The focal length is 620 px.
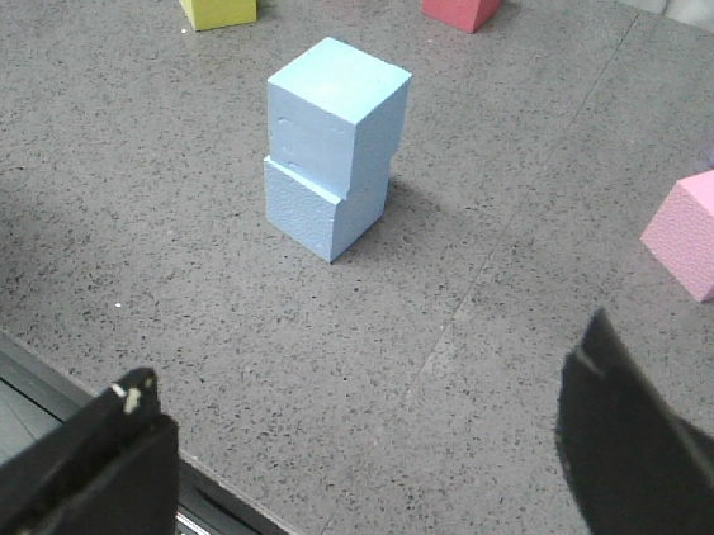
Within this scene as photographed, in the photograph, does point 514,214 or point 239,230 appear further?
point 514,214

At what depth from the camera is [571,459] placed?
0.365 feet

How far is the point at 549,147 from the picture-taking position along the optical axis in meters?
0.51

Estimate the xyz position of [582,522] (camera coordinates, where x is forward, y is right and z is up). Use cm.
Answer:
(33.0, 11.5, -13.0)

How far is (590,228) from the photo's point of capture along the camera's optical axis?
1.500ft

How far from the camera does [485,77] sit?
563 mm

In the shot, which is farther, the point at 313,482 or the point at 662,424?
the point at 313,482

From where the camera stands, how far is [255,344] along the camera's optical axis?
0.38 meters

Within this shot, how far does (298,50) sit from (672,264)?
36.0 centimetres

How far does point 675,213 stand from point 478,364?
0.562ft

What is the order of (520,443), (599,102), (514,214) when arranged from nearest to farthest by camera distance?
(520,443) → (514,214) → (599,102)

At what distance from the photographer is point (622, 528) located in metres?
0.10

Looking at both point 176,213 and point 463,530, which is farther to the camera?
point 176,213

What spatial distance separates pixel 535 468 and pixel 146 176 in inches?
12.70

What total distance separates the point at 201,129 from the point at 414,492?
31.5 cm

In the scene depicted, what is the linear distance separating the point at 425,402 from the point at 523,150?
24.4 centimetres

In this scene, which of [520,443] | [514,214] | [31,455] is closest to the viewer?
[31,455]

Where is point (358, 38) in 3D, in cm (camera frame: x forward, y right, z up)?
(58.6, 0.1, 21.8)

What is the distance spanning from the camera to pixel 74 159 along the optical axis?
0.46 meters

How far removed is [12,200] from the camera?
428 millimetres

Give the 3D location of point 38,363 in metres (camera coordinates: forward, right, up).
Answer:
(0.365, -0.184, -0.055)

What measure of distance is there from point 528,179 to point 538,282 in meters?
0.10

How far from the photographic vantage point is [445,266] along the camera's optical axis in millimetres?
424
